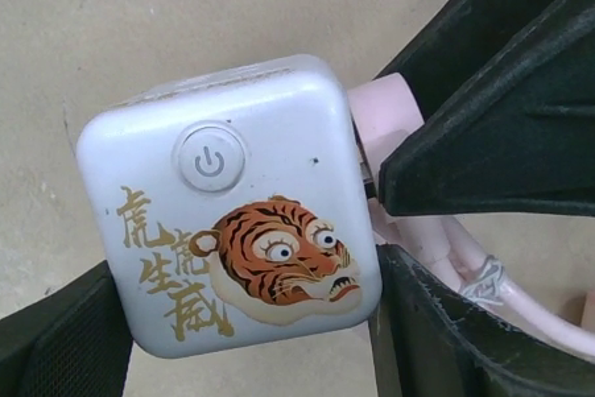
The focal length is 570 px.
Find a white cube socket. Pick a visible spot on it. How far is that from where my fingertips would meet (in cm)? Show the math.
Where the fingertips would meet: at (261, 253), depth: about 14.8 cm
White cube socket: at (219, 158), depth: about 11.1 cm
Forward = object depth - fingertip depth = 11.1 - 14.8 = -3.7 cm
Right of the fingertips: about -0.6 cm
Down from the fingertips: about -2.5 cm
Straight-line distance = sqrt(forward^2 + right^2 + down^2) = sqrt((-3.7)^2 + (-0.6)^2 + (-2.5)^2) = 4.5 cm
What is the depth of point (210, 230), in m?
0.115
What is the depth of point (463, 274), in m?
0.156
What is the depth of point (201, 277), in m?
0.118
